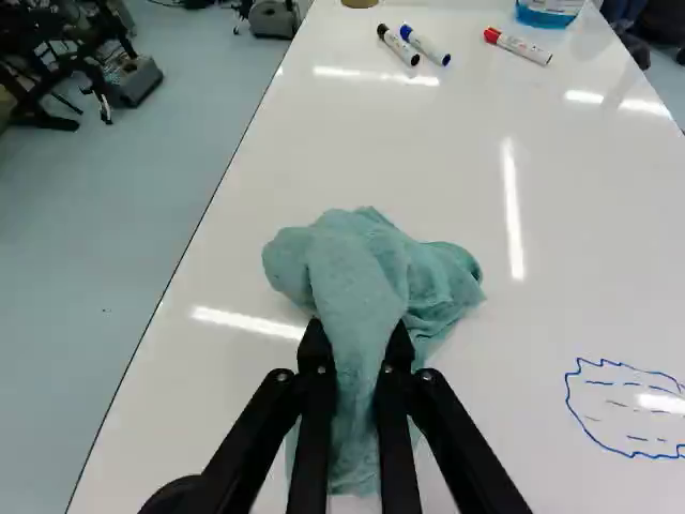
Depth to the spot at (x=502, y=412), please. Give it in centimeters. 19
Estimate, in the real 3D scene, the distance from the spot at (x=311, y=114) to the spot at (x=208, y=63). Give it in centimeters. 222
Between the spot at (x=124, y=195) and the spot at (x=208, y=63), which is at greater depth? spot at (x=208, y=63)
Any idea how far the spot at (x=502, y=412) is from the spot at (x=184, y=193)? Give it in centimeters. 155
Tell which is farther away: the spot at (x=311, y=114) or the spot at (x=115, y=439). spot at (x=311, y=114)
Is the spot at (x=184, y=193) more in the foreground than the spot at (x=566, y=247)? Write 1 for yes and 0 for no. 0
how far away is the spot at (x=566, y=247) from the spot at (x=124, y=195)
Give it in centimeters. 177
